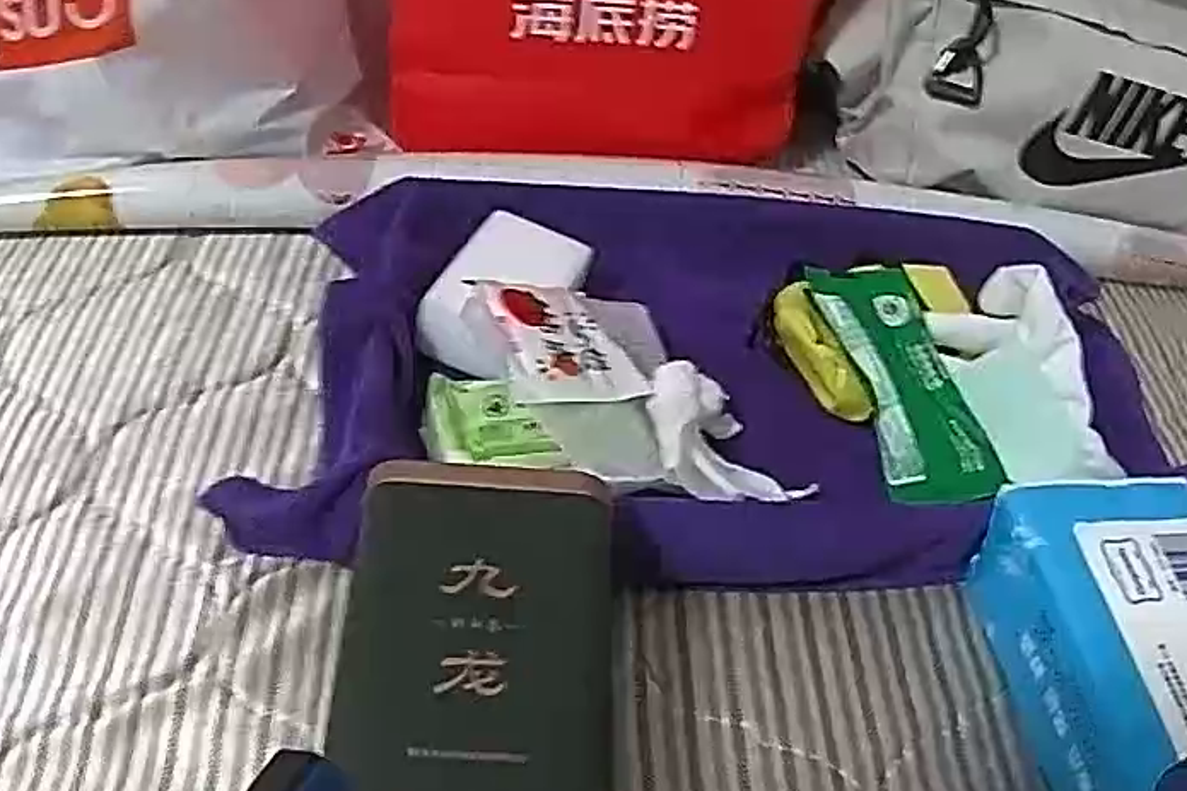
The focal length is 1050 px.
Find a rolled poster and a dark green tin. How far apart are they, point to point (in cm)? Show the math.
Rolled poster: at (156, 204), depth ≈ 45.3 cm
Dark green tin: at (480, 682), depth ≈ 26.9 cm
Offset in the image plane ≈ 29.6 cm
Depth offset = 45.3 − 26.9 = 18.4 cm
Straight-line distance = √(offset in the image plane² + depth offset²) = √(29.6² + 18.4²) = 34.9 cm
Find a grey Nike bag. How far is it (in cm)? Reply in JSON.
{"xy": [1087, 93], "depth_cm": 55.0}
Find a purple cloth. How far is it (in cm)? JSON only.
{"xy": [719, 289], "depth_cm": 50.8}
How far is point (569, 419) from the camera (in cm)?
37.7
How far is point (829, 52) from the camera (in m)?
0.567
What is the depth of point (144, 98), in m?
0.422
